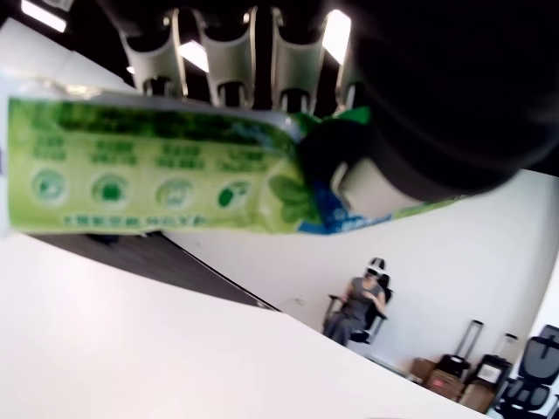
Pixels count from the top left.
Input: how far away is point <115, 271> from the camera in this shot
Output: Roughly 59.4 cm
